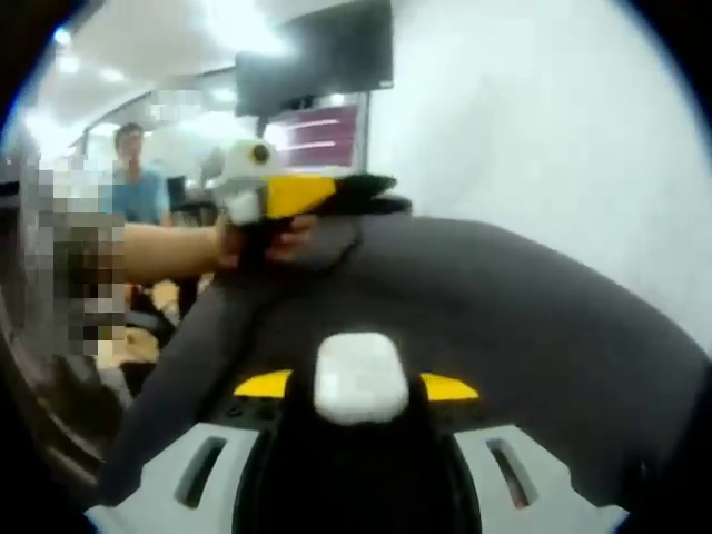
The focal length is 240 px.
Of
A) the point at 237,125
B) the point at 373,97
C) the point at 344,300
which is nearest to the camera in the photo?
the point at 344,300

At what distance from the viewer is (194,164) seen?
2185 millimetres

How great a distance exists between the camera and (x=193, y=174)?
87.61 inches

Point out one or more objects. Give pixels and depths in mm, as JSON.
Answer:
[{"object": "case", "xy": [357, 376], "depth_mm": 92}, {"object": "dark table", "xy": [534, 323], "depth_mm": 168}]

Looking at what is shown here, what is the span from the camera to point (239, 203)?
16.8 centimetres

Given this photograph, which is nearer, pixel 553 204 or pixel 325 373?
pixel 325 373

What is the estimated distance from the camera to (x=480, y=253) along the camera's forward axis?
1.199ft

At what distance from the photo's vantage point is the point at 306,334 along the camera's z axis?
6.34 inches

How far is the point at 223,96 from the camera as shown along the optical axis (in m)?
1.94

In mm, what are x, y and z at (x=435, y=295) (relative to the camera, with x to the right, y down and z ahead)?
(77, 27, 223)

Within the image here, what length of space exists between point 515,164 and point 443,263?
1.775ft

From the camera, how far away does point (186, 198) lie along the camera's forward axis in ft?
5.57

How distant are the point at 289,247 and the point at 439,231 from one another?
37.7cm

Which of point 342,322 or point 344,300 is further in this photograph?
point 344,300

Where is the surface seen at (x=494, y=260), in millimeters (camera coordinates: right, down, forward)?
(220, -12, 332)

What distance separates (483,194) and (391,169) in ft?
3.46

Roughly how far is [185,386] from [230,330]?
0.202 feet

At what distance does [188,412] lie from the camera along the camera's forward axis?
0.08 m
